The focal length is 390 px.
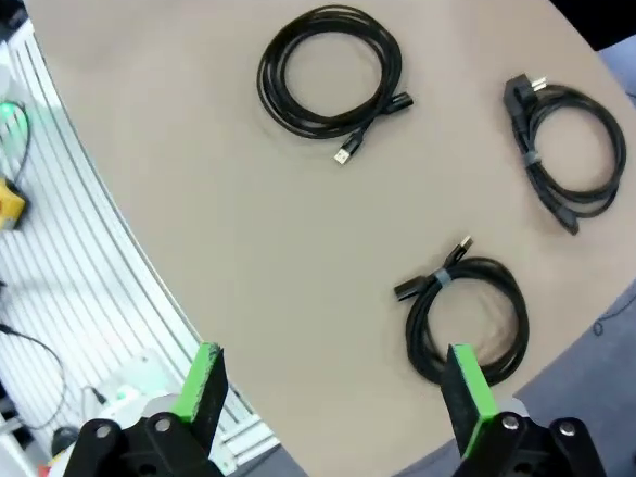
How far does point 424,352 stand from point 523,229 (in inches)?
6.55

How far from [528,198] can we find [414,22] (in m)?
0.24

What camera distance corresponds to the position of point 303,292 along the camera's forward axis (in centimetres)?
40.2

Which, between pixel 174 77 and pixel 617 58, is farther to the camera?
pixel 617 58

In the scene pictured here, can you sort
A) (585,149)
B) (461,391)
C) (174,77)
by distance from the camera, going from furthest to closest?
(174,77), (585,149), (461,391)

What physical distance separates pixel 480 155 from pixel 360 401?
11.40 inches

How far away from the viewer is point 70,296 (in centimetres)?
59.8

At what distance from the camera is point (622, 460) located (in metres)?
1.12

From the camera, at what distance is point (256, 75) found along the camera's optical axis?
41.8 centimetres

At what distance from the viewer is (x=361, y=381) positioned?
1.288ft

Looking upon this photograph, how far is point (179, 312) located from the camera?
57.1cm

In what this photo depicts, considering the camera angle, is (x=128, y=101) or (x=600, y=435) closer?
(x=128, y=101)

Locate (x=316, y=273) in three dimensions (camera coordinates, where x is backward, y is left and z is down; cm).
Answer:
(-40.1, 0.2, 3.5)

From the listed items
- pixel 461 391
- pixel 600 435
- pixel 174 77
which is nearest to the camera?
pixel 461 391

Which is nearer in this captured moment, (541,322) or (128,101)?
(541,322)

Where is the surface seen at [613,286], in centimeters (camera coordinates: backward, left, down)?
(-36.3, -34.2, 5.2)

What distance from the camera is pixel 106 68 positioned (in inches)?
17.57

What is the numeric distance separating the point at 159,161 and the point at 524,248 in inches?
16.49

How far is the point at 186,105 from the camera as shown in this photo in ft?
1.40

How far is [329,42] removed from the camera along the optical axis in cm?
41.0

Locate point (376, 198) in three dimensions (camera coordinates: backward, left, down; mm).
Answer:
(-397, -59, -41)

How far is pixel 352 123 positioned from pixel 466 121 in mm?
123

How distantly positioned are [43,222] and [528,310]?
2.560ft
